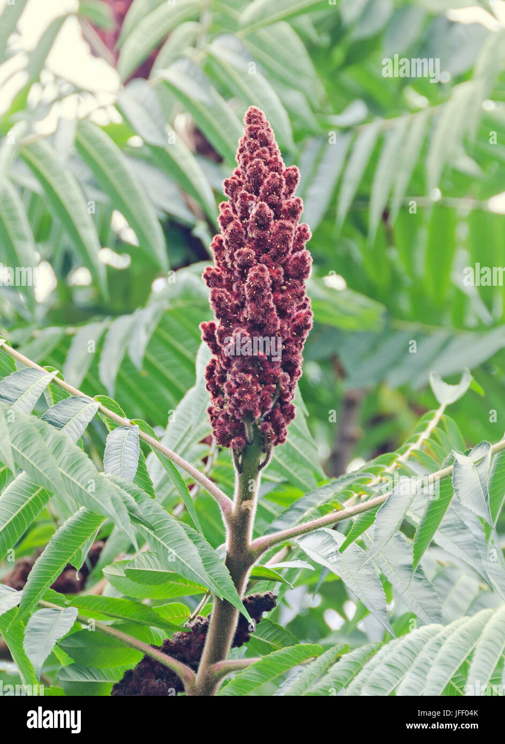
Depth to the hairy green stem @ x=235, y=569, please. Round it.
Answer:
58 centimeters
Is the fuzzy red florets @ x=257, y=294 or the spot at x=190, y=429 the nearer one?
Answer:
the fuzzy red florets @ x=257, y=294
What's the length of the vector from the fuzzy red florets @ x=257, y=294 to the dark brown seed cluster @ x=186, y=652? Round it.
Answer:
20 centimeters
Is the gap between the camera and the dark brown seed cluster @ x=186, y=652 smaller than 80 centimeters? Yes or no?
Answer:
yes
